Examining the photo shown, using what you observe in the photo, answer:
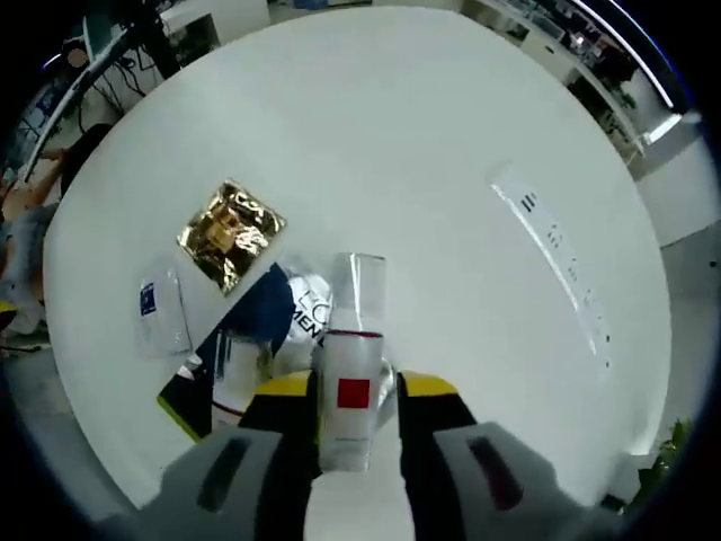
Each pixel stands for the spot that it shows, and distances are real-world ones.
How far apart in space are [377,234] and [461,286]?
65mm

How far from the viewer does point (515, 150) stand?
180 mm

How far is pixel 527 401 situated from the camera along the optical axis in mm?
130

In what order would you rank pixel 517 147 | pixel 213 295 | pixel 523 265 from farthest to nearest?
pixel 517 147 → pixel 523 265 → pixel 213 295

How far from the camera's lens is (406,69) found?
7.70 inches

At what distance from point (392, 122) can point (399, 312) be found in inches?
6.07

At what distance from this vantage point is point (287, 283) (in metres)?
0.136

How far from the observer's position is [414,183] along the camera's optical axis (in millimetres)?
159

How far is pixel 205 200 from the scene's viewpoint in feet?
0.477

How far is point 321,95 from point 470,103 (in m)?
0.159

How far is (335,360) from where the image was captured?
0.103 metres

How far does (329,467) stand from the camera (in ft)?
0.289

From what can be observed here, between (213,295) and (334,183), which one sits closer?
(213,295)

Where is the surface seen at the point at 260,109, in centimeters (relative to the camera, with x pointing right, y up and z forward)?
(-8.9, 14.6, 16.7)

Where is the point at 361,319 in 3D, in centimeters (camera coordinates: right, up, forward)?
(0.1, -2.4, 11.1)

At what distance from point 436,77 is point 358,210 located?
212mm

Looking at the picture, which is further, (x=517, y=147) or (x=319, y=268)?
(x=517, y=147)

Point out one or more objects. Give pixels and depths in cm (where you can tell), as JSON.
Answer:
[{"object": "white bottle", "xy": [347, 389], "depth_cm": 9.9}, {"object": "clear cap", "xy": [358, 291]}, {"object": "dark flat pack", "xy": [186, 389], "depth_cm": 11.3}, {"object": "blue label", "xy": [147, 299]}, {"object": "white tube", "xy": [306, 318], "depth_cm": 13.3}, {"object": "gold foil packet", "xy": [229, 233], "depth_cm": 14.1}]
